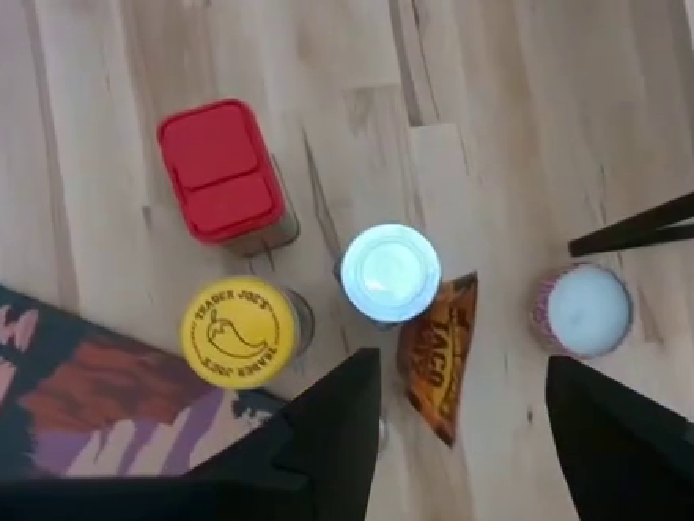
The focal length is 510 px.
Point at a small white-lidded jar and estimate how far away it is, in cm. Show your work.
Pixel: (584, 307)
Edge pixels: (533, 303), (631, 319)
Apparent span = sqrt((631 - 533)^2 + (319 - 303)^2) = 99 px
Actual span ≈ 6.1 cm
Depth = focal length * actual span / apparent span = 510 * 6.1 / 99 = 31.4 cm
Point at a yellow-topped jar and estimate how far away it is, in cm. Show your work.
Pixel: (241, 332)
Edge pixels: (180, 333), (299, 333)
Apparent span = 299 - 180 = 119 px
Actual span ≈ 5.0 cm
Depth = focal length * actual span / apparent span = 510 * 5.0 / 119 = 21.4 cm
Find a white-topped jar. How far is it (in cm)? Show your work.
Pixel: (391, 271)
Edge pixels: (368, 228), (413, 317)
Apparent span = sqrt((413 - 368)^2 + (317 - 228)^2) = 100 px
Actual span ≈ 4.4 cm
Depth = focal length * actual span / apparent span = 510 * 4.4 / 100 = 22.4 cm
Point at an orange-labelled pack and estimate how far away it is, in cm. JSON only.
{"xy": [436, 354], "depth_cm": 26.0}
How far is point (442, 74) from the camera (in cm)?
34.8
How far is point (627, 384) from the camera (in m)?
0.35
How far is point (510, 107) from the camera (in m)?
0.35
